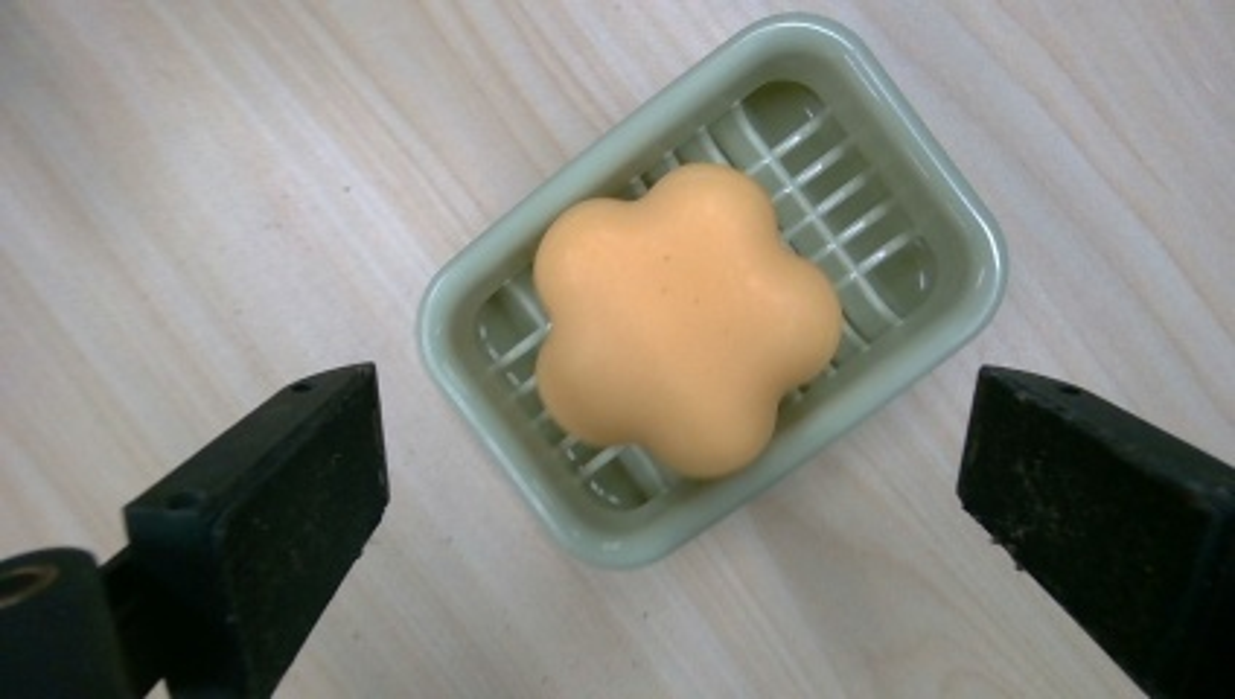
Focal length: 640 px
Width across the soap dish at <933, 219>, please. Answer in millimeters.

around 84 mm

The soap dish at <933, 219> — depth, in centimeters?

around 14.2 cm

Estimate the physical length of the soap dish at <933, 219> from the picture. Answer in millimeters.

around 119 mm

